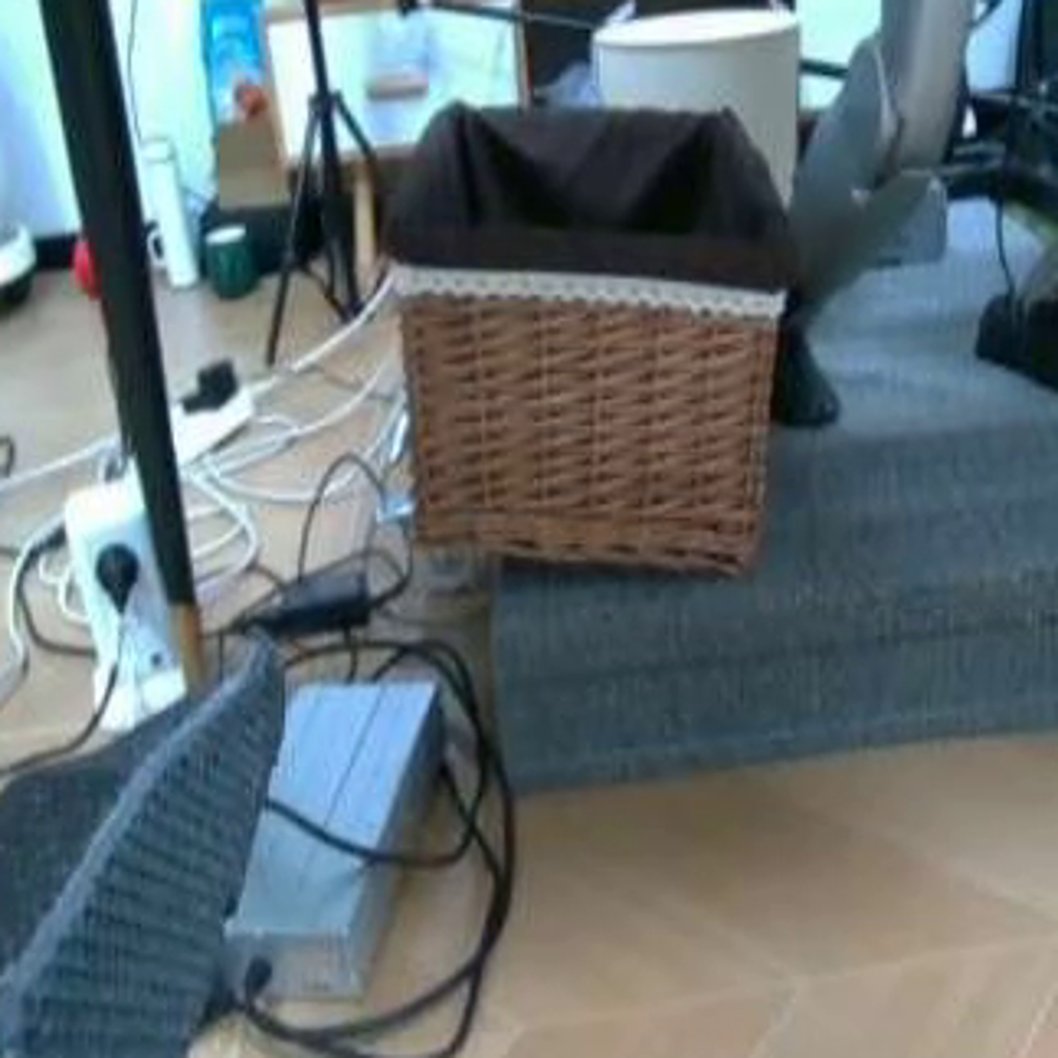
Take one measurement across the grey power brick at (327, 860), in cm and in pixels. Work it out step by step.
Actual span ~ 25.0 cm
Endpoints: (291, 998), (375, 681)
Apparent span = sqrt((375 - 291)**2 + (998 - 681)**2) = 328 px
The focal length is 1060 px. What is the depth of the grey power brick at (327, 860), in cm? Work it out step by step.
Distance from the camera = focal length * actual span / apparent span = 1060 * 25.0 / 328 = 80.8 cm
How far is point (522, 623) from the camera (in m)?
0.869
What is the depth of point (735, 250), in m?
0.807
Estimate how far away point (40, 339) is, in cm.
200.3
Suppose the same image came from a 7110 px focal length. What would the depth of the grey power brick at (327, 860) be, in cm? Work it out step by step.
Distance from the camera = focal length * actual span / apparent span = 7110 * 25.0 / 328 = 541.9 cm
